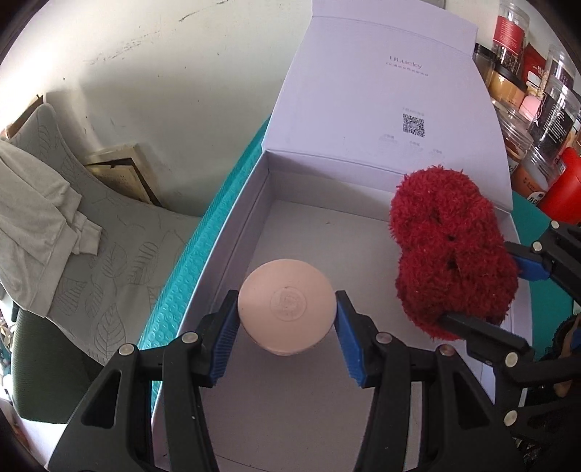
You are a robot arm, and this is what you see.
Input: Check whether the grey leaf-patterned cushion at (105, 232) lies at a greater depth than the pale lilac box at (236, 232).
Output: Yes
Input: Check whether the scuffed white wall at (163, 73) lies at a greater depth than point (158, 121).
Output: No
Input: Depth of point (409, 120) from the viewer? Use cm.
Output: I'd estimate 13.7 cm.
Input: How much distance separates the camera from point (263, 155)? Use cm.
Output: Around 15.5 cm.
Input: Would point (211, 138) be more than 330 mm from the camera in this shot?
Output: Yes
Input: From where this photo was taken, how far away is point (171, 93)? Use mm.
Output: 352 mm.
